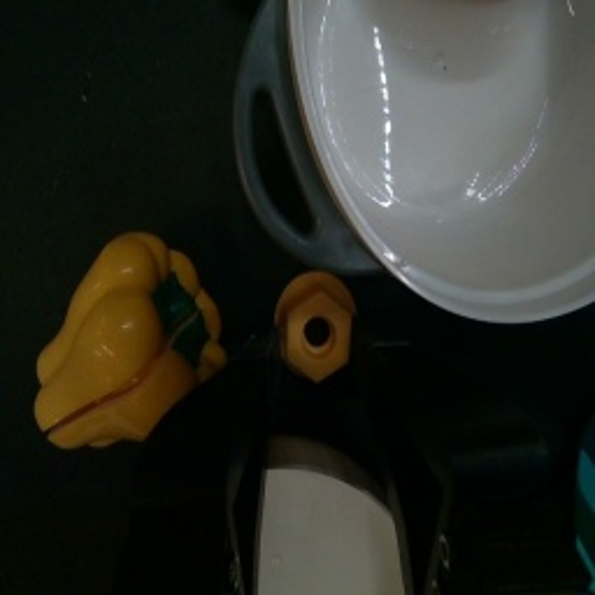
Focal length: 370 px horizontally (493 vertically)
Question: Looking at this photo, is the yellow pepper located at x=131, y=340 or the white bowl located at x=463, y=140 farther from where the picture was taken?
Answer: The white bowl is more distant.

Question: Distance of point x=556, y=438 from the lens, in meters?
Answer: Around 0.166 meters.

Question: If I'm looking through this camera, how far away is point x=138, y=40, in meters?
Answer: Around 0.130 meters.

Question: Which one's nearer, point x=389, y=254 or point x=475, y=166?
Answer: Going with point x=389, y=254.

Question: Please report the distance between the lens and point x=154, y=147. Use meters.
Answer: Approximately 0.136 meters.

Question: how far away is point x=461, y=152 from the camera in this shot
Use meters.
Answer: 0.135 meters.

